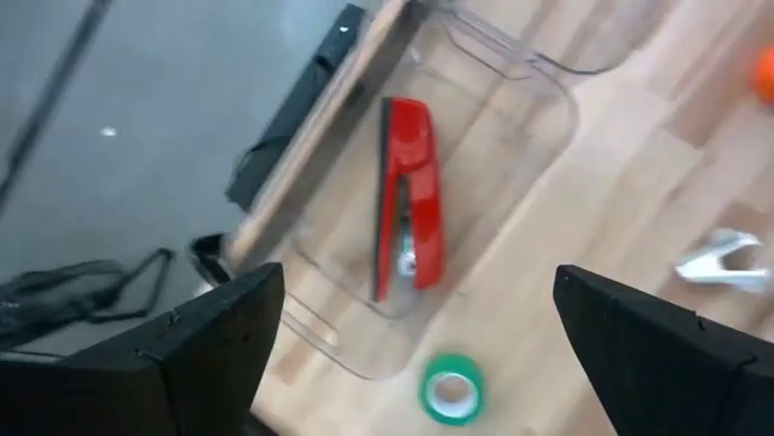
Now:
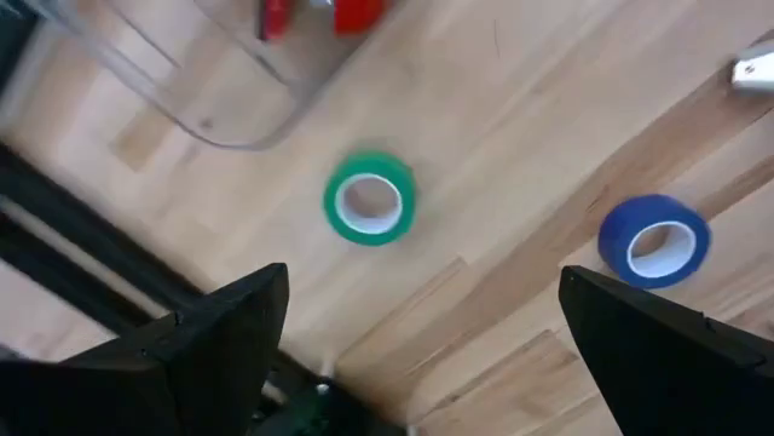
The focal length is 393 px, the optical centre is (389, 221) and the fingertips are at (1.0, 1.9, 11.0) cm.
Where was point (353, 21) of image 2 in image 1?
[427, 282]
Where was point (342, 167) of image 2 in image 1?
[430, 367]
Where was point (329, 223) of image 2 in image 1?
[424, 410]
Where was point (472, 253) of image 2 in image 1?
[536, 425]
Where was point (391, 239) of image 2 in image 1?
[469, 420]
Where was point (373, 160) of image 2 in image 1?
[450, 361]
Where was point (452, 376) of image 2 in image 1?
out of view
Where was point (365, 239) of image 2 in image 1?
[451, 421]
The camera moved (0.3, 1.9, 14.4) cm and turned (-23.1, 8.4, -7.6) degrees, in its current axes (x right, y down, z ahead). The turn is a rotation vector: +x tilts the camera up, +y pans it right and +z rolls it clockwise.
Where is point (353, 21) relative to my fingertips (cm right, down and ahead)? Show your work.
Same point in image 1: (427, 282)
Lens distortion: small
Without the rotation = (427, 282) rotated by (23.1, -8.4, 7.6) degrees = (371, 122)
Shift in y = 122 - 21 = 101 px
Pixels from centre = 122 - 221 = -99 px
Depth = (focal length * move down - pixels from centre * move ahead) / shift = (393 * 1.9 - (-99) * 14.4) / 101 = (746.7 - (-1425.6)) / 101 = 2172.3 / 101 = 21.5 cm
Right of the camera = (x - centre x) * depth / focal length = (353 - 389) * 21.5 / 393 = -2.0 cm
Down from the camera = (y - centre y) * depth / focal length = (21 - 221) * 21.5 / 393 = -10.9 cm
Offset = (right, down, depth) - fingertips = (-2.0, -10.9, 21.5) - (1.0, 1.9, 11.0) = (-3.0, -12.8, 10.5) cm
Between the fingers? no
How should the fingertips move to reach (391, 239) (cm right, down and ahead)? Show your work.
Same point in image 1: (469, 420)
Lens distortion: small, but there's too little parallax to triangulate reliably
Depth ≈ 26.3 cm
Right of the camera = (x - centre x) * depth / focal length = (391 - 389) * 26.3 / 393 = 0.1 cm
Down from the camera = (y - centre y) * depth / focal length = (239 - 221) * 26.3 / 393 = 1.2 cm
Offset = (right, down, depth) - fingertips = (0.1, 1.2, 26.3) - (1.0, 1.9, 11.0) = (-0.9, -0.7, 15.3) cm
Between the fingers? no
